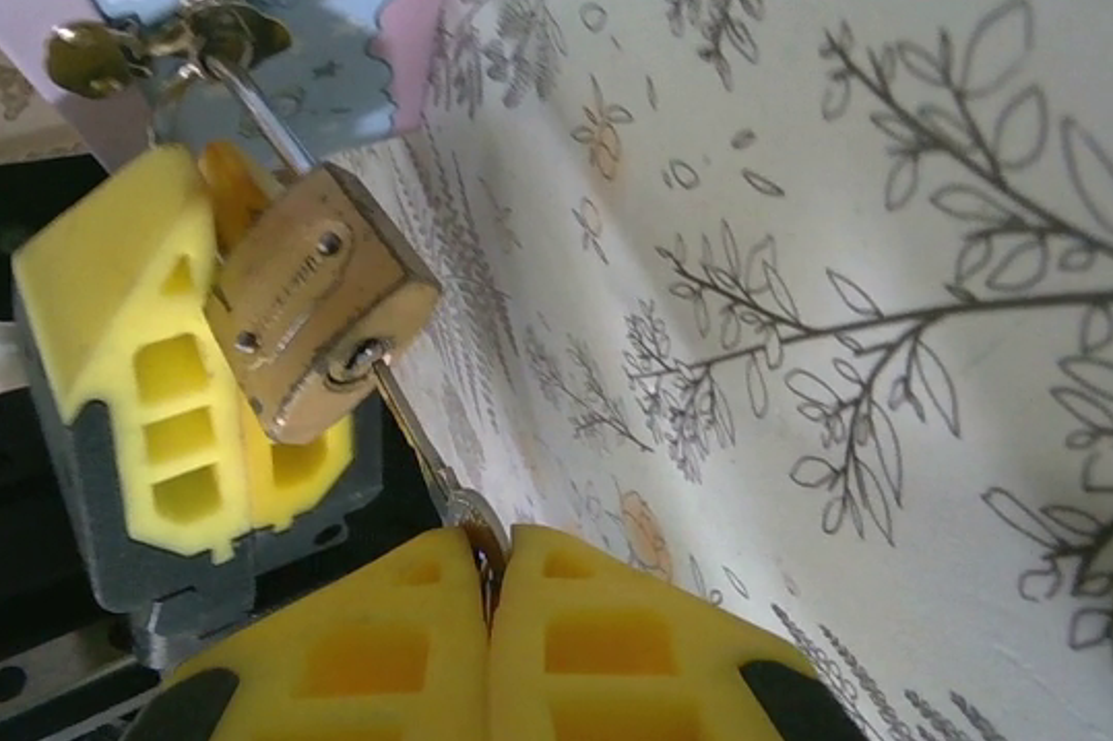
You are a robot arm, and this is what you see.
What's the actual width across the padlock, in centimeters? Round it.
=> Around 3cm.
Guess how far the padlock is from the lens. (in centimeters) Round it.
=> Around 11cm.
